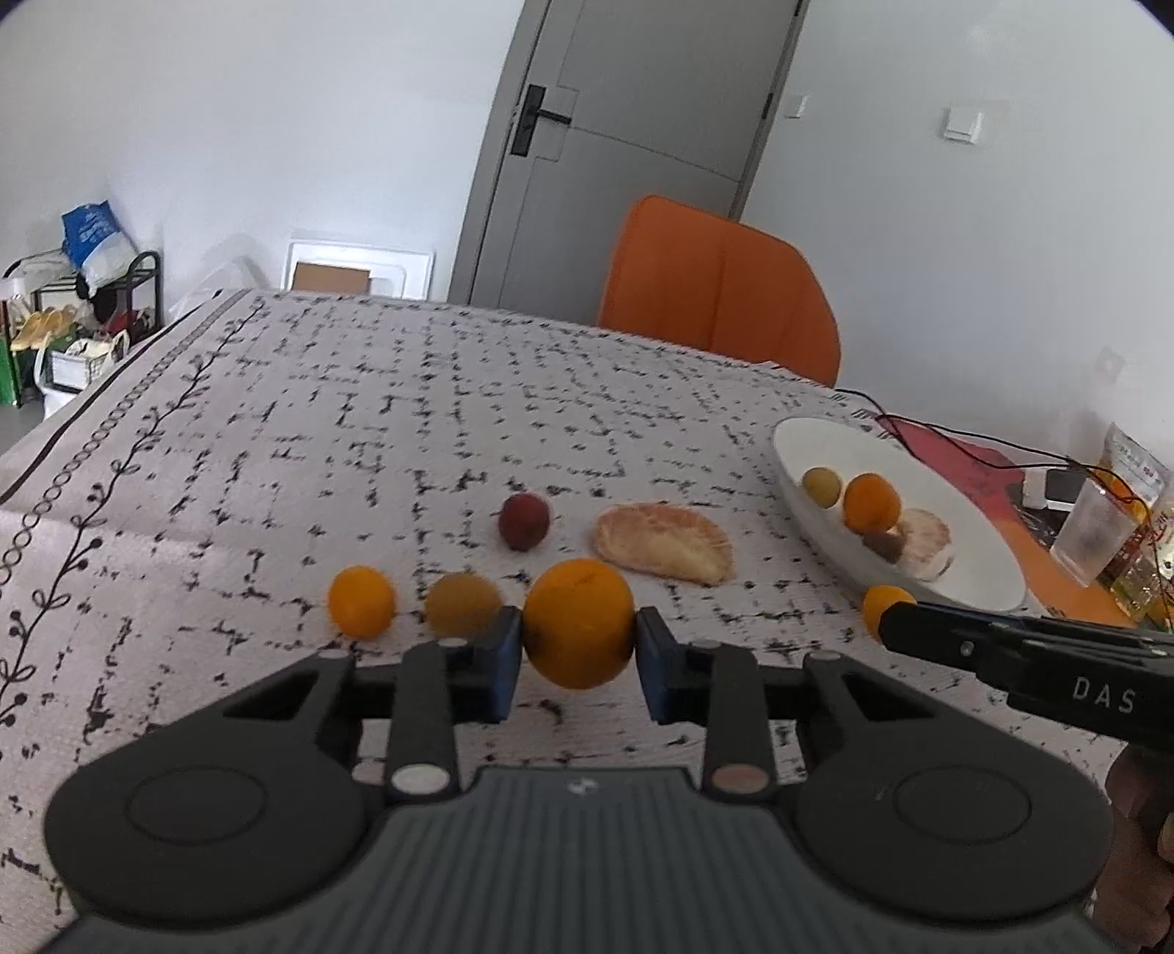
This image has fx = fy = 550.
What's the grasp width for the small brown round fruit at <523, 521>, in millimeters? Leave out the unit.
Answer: 22
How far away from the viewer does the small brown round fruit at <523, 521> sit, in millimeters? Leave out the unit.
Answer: 231
